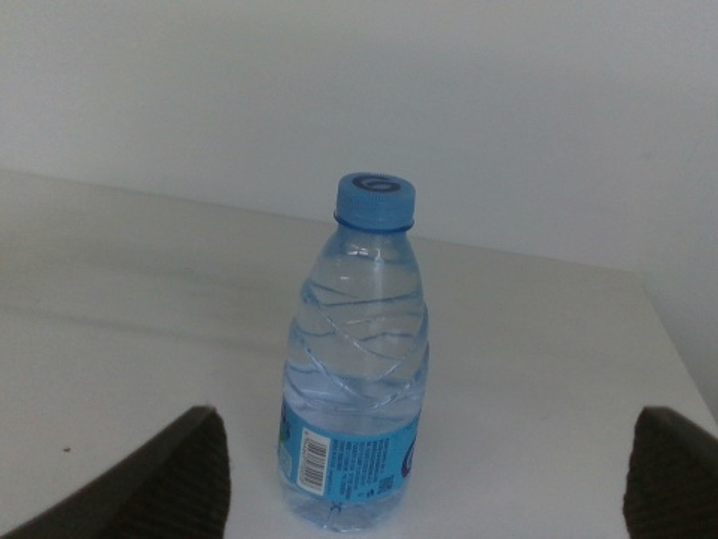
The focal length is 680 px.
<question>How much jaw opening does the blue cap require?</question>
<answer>About 3.1 cm across.</answer>
